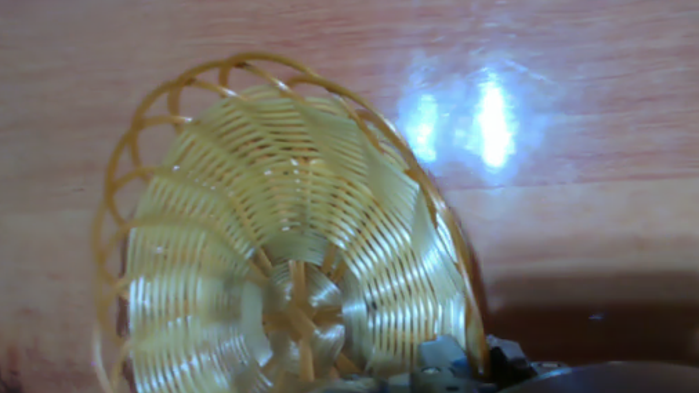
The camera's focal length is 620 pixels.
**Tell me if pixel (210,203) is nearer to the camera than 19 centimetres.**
no

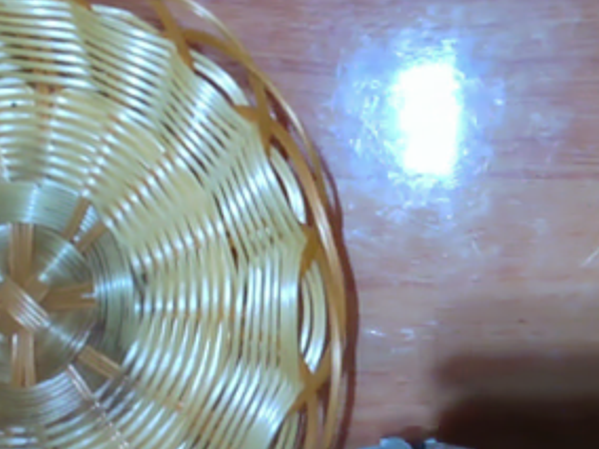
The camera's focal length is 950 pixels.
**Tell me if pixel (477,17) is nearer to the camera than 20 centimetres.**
no

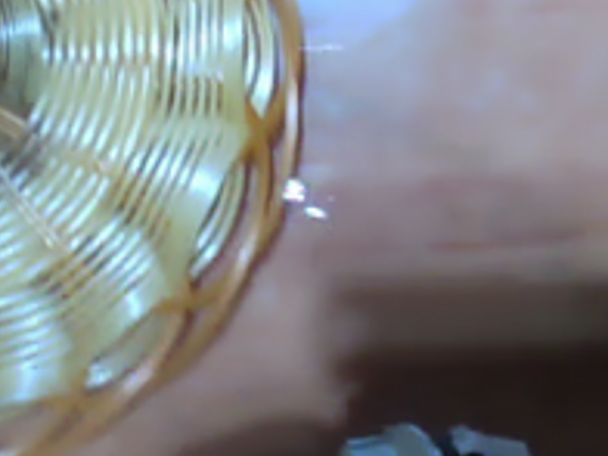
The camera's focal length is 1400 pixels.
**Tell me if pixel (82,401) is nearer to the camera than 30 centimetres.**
no

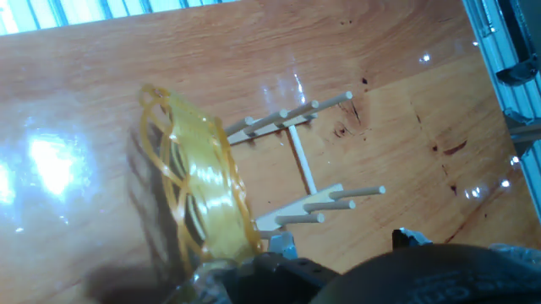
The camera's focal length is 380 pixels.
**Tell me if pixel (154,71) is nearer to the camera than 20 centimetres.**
no

